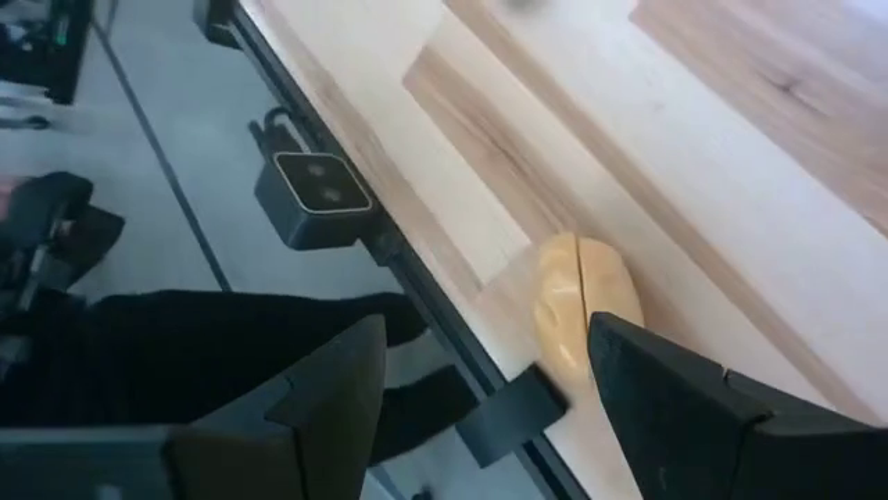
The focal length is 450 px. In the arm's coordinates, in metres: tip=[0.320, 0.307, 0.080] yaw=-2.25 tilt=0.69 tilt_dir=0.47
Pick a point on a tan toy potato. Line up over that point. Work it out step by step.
Tan toy potato: at (587, 286)
Going straight down, the gripper lands at: (572, 297)
Error right in the image ≈ 0.005 m
Error up in the image ≈ 0.004 m
Image right, in the arm's axes = (cos(yaw), sin(yaw)) = (cos(-2.25), sin(-2.25)) = (-0.628, -0.778)
Image up, in the arm's axes = (-sin(yaw), cos(yaw)) = (0.778, -0.628)
Move = error right × image right + error up × image up = 0.005 × (-0.628, -0.778) + 0.004 × (0.778, -0.628) = (0.000, -0.006) m
Target = tip + move = (0.320, 0.307) + (0.000, -0.006) = (0.320, 0.301) m
Length of the move = √(0.000² + (-0.006)²) = 0.006 m
Lined up already (within 0.02 m)? 0.006 < 0.02, so yes
